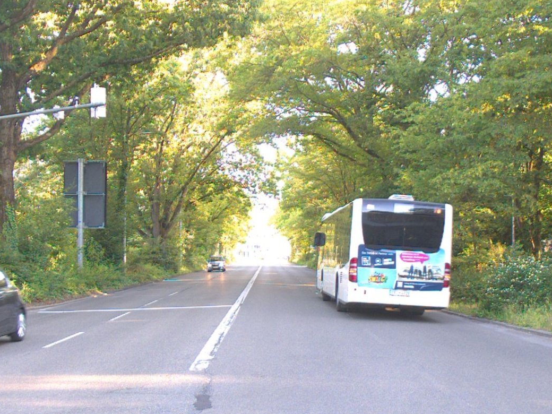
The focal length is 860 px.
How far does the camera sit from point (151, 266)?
58.7m

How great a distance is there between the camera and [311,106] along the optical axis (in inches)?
1589

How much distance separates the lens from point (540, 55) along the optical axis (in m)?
30.3

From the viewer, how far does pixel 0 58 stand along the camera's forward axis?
1325 inches

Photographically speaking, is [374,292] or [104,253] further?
[104,253]

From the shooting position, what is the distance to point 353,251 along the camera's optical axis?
20.6m

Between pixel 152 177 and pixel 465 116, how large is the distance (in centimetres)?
3824

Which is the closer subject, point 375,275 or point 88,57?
point 375,275

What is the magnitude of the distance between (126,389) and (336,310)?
578 inches

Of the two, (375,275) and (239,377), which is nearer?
(239,377)

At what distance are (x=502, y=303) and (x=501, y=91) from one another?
8368mm

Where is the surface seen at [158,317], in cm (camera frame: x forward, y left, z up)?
(2200, 303, -270)

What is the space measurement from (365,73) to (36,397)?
1384 inches

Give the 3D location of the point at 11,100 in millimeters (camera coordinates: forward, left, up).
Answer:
(30594, 9379, 3598)

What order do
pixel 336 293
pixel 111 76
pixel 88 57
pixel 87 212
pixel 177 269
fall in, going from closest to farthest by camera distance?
pixel 336 293, pixel 88 57, pixel 111 76, pixel 87 212, pixel 177 269

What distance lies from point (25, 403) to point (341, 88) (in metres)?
38.2

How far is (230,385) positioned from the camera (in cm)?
992

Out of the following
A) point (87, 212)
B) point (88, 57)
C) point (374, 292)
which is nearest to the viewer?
point (374, 292)

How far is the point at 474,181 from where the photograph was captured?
26074mm

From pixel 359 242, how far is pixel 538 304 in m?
4.83

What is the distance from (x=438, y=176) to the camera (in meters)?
26.3

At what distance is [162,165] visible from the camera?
64.7 meters

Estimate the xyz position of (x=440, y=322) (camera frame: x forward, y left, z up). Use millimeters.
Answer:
(20869, -4038, -2703)
